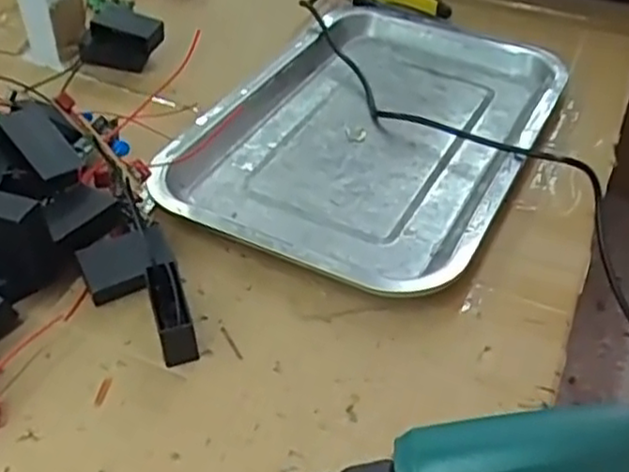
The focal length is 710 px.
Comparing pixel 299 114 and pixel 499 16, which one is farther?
pixel 499 16

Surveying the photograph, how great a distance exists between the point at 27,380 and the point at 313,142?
0.245 meters

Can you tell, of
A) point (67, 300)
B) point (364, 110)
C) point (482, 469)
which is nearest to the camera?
point (482, 469)

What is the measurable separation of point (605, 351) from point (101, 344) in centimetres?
125.0

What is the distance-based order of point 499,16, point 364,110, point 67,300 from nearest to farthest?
point 67,300 → point 364,110 → point 499,16

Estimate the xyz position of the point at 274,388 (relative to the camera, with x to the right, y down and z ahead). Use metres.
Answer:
(-0.020, 0.077, 0.354)

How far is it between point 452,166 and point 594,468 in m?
0.315

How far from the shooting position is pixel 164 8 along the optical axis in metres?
0.677

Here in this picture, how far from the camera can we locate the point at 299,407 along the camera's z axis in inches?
13.64

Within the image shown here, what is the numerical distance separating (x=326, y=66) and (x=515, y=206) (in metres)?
0.216

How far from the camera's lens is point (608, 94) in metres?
0.682

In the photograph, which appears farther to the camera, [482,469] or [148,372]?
[148,372]

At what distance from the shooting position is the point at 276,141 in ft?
1.658

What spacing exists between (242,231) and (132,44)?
0.724 ft

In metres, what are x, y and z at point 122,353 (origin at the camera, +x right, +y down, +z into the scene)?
(-0.099, 0.061, 0.371)

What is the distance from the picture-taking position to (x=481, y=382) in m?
0.354

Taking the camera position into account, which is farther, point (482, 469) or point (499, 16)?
point (499, 16)

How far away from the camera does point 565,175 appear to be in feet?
1.556

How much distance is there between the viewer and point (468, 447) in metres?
0.207

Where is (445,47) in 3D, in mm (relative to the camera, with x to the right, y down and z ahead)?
(111, -160, 596)

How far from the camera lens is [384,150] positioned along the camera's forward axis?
1.639ft

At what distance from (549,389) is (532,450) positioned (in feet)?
0.535

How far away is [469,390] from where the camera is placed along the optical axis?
35.1 cm
